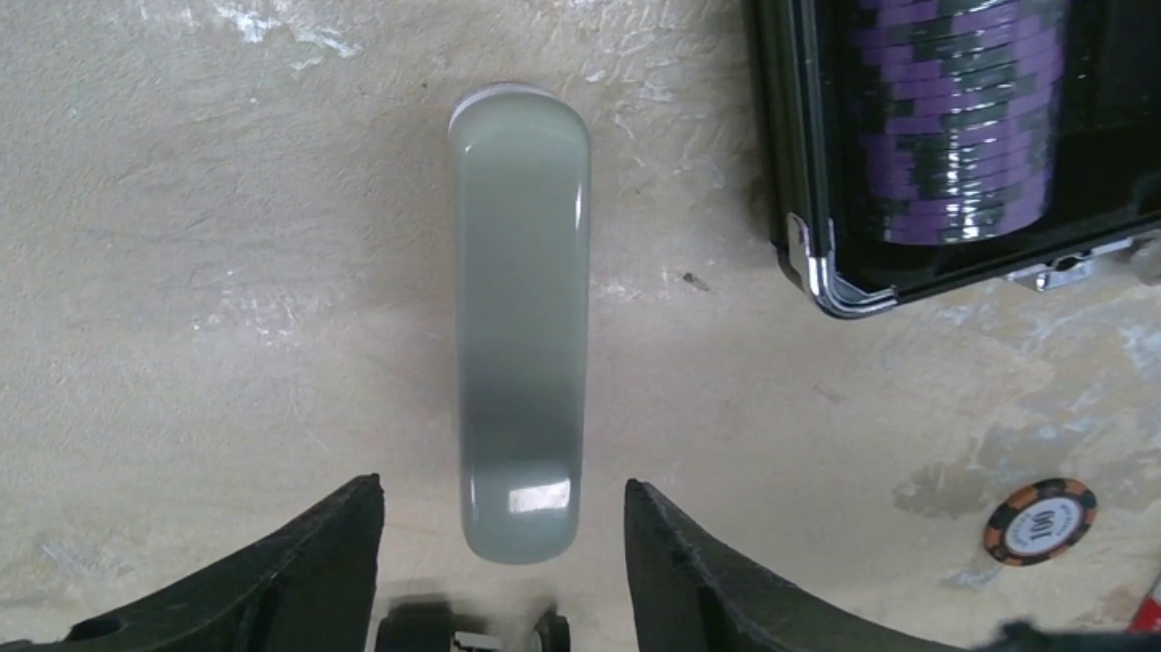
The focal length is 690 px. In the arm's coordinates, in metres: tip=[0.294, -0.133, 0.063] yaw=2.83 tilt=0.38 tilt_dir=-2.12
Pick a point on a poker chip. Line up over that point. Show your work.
Poker chip: pixel (1040, 521)
Spot straight below the gripper: (501, 479)
Offset right in the image ≈ 0.196 m
Offset up in the image ≈ -0.065 m
Image right, in the arm's axes = (cos(yaw), sin(yaw)) = (cos(2.83), sin(2.83)) = (-0.952, 0.307)
Image up, in the arm's axes = (-sin(yaw), cos(yaw)) = (-0.307, -0.952)
Move = offset right × image right + offset up × image up = 0.196 × (-0.952, 0.307) + (-0.065) × (-0.307, -0.952) = (-0.167, 0.122) m
Goal = tip + move = (0.294, -0.133) + (-0.167, 0.122) = (0.127, -0.011) m
Length of the move = √((-0.167)² + 0.122²) = 0.207 m
Already lined up (within 0.02 m)? 0.207 ≥ 0.02, so no
